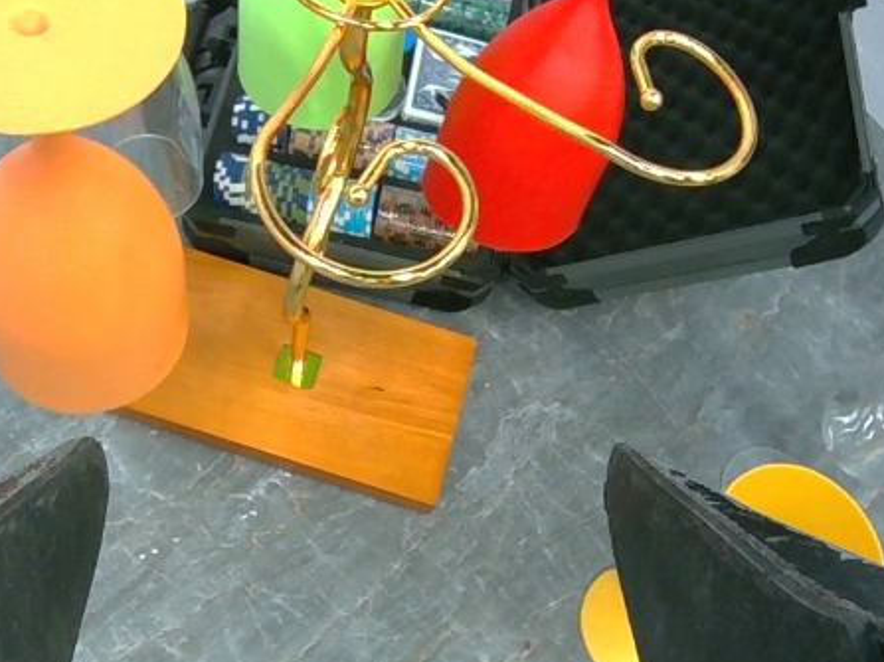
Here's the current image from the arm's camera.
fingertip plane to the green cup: 270 millimetres
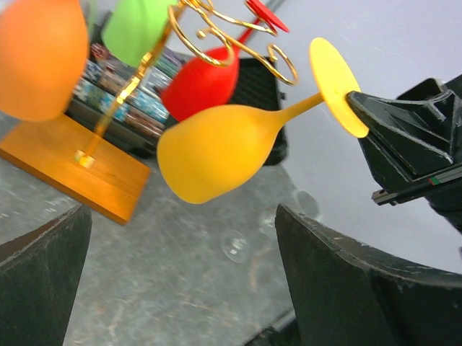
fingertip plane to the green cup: 297 millimetres
